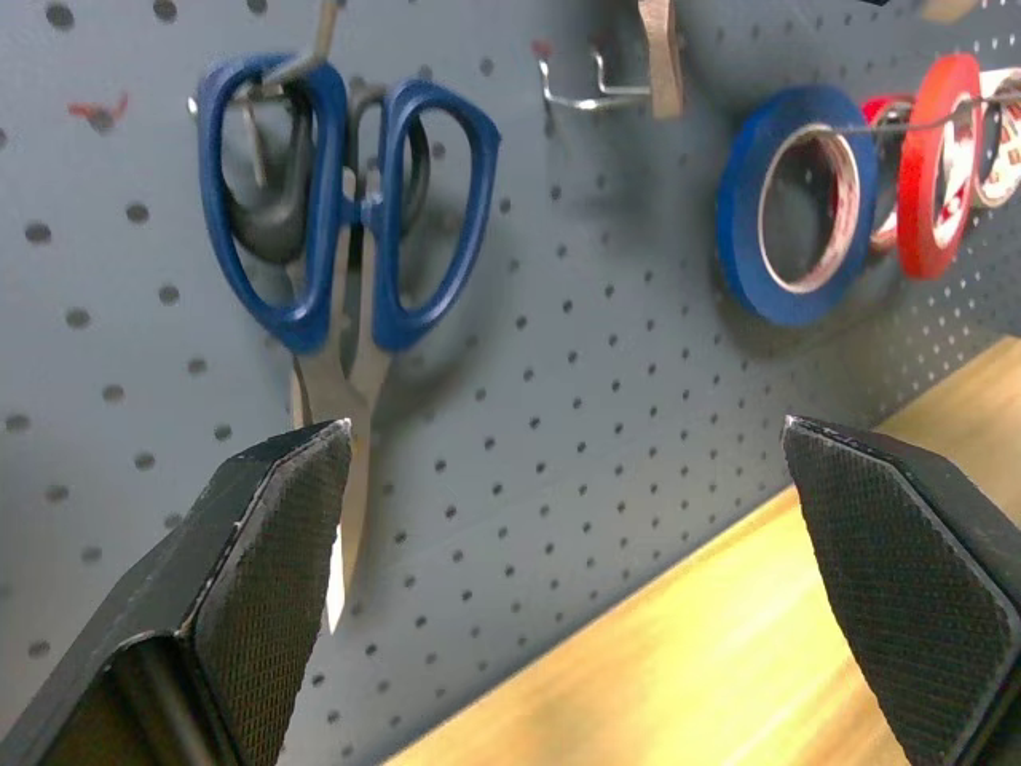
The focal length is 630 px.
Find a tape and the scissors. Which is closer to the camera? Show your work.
Tape: at (792, 118), depth: about 28.9 cm
Scissors: at (310, 323), depth: about 17.1 cm
Comparison: 17.1 < 28.9
Answer: scissors
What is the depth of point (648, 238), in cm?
28.1
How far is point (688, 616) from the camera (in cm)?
33.9
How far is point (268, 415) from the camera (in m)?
0.220
